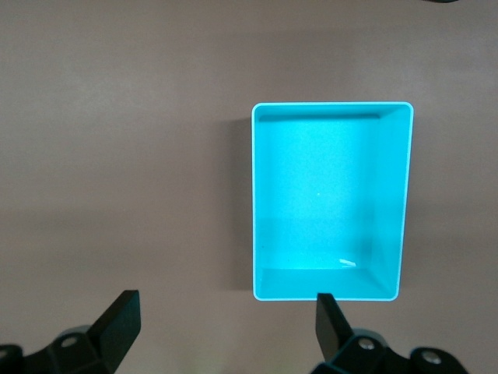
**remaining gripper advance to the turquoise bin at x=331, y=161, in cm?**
39.5 centimetres

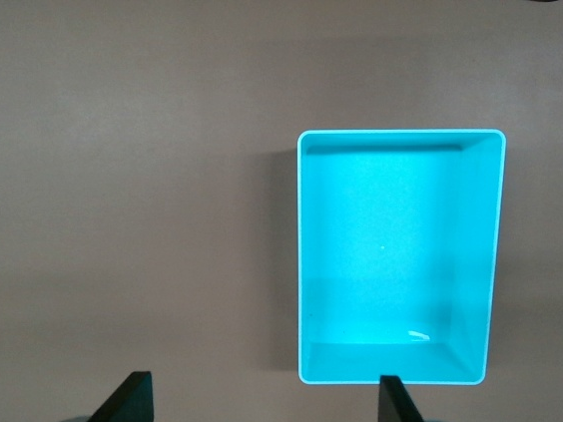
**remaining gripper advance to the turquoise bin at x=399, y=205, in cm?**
39.3 centimetres

